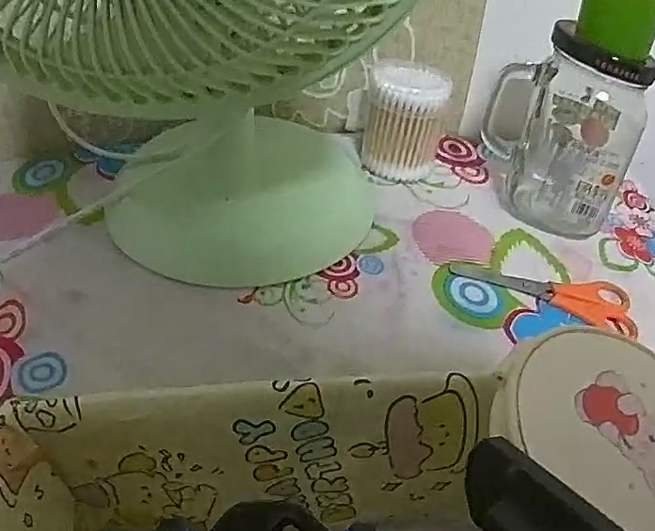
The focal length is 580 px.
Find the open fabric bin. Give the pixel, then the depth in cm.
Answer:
(160, 427), 14.9 cm

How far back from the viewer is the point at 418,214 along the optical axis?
38.7 centimetres

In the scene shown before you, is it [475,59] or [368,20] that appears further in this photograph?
[475,59]

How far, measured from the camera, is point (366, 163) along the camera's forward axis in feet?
1.386

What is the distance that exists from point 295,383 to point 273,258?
17.8 cm

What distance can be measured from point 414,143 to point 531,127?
0.083 m

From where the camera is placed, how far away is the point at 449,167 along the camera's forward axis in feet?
1.447

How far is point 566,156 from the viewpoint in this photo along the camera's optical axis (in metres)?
0.352

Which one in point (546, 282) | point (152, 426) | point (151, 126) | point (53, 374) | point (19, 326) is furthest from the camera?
point (151, 126)

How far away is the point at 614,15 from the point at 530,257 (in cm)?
17.0

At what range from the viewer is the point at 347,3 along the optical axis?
19.8cm

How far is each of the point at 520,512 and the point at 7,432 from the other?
5.09 inches

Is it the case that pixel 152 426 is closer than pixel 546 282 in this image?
Yes

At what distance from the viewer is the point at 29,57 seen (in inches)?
7.81

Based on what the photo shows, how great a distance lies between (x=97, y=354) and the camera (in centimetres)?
27.5

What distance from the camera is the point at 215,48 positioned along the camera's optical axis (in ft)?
0.653

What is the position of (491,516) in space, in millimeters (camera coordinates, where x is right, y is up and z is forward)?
(29, -41, 88)

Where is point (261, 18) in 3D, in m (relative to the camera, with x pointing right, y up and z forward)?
(-0.021, 0.089, 0.191)
